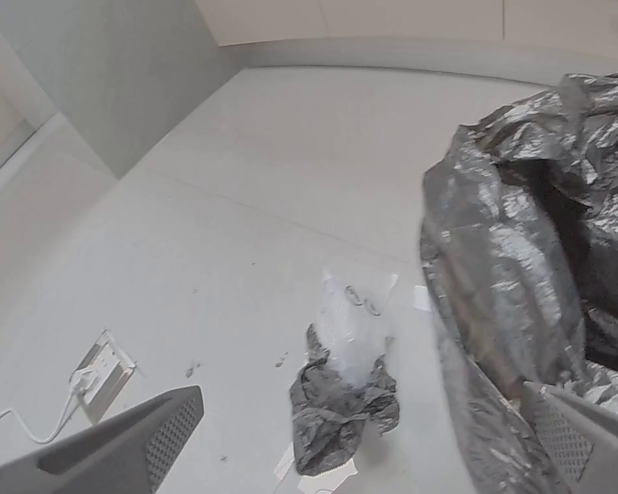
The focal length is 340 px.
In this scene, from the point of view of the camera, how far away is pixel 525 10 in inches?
15.28

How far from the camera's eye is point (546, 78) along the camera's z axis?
502mm

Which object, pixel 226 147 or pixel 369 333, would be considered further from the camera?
pixel 226 147

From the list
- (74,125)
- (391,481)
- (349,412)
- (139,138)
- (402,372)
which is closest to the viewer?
(349,412)

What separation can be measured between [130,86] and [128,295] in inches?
21.23

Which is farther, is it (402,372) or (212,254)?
(212,254)

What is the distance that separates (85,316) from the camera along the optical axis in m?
0.59

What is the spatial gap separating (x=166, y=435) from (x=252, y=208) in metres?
0.53

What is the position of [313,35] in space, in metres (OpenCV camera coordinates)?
(0.001, -0.475, 0.686)

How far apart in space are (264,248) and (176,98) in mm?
628

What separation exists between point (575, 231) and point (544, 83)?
1.836 ft

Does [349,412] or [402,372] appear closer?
[349,412]

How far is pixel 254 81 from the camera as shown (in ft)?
3.01

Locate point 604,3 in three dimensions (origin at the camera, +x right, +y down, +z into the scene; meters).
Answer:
(0.415, -0.347, 0.299)

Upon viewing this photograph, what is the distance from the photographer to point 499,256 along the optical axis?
0.366 ft

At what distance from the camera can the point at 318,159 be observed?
1.988 ft

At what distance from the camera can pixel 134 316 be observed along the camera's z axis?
0.54 metres

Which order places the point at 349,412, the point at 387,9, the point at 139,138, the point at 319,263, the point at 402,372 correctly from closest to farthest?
the point at 349,412
the point at 402,372
the point at 319,263
the point at 387,9
the point at 139,138

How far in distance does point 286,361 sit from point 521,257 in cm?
34.1

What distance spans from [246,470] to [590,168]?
1.385 feet

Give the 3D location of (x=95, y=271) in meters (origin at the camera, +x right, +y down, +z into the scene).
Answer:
(-0.445, 0.055, 0.656)

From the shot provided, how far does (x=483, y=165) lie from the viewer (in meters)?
0.13

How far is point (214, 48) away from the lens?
90.9 cm
